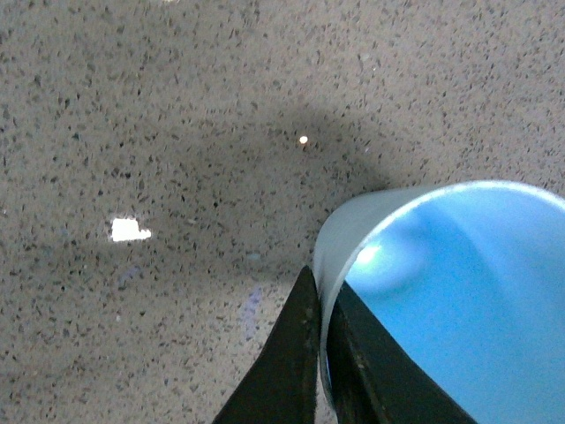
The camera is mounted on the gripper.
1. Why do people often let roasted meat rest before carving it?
Resting helps the meat hold on to its juices when it's cut.
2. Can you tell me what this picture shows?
It's a close-up view of a light blue, cup-like object on a grey speckled surface, with dark pointed gripper fingers reaching in from the bottom edge.
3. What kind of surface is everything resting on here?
It's a grey surface covered in small speckles, with a few shiny reflections.
4. How much distance separates the camera from the cup wall located at (424, 292)? (Unit: cm) Round it. Write numbers in words.
fifteen centimetres
5. Which is closer to where the photo was taken from, the spot at pixel (516, 18) or the spot at pixel (64, 210)?
the spot at pixel (64, 210)
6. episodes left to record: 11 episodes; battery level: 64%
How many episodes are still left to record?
There are 11 episodes left to record.
7. Estimate the camera's range to the spot at pixel (74, 289). (Unit: cm) Round it. Write numbers in words.
fourteen centimetres
